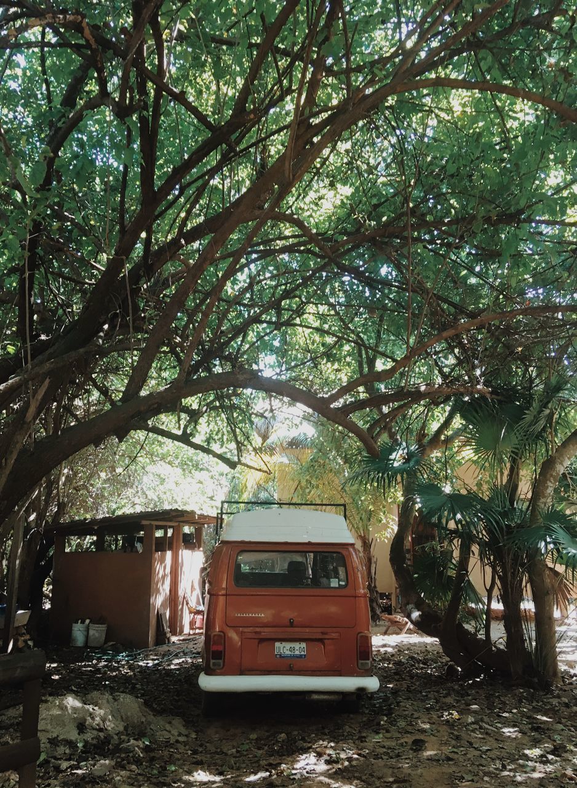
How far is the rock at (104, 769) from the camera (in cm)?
529.7
